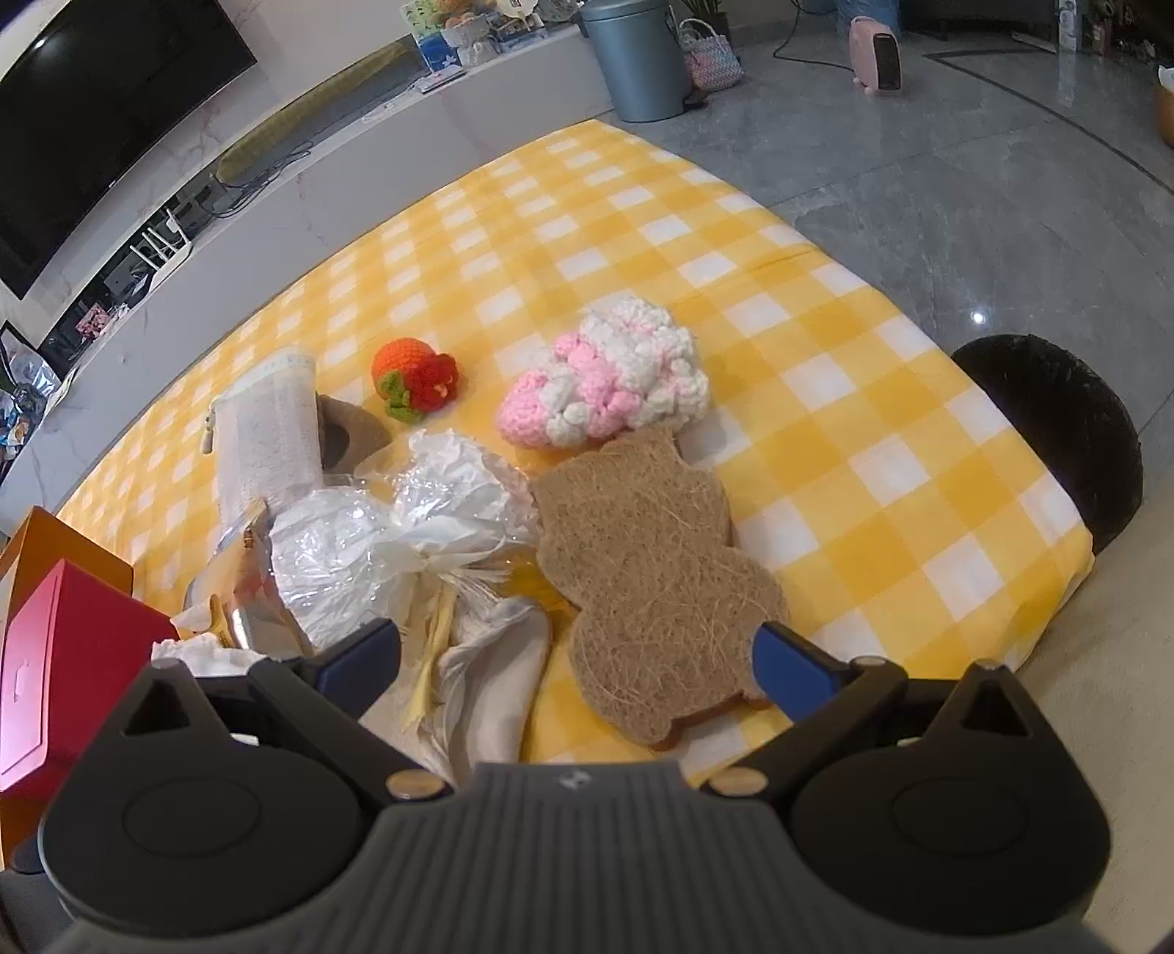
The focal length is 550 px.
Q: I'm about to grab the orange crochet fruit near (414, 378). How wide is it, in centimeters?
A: 4.9 cm
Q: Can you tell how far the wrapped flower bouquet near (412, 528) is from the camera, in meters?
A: 0.210 m
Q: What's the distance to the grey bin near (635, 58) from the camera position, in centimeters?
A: 112.7 cm
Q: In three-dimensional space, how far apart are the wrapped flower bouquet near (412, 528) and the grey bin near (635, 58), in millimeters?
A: 1517 mm
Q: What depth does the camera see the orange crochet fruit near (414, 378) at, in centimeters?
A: 29.6 cm
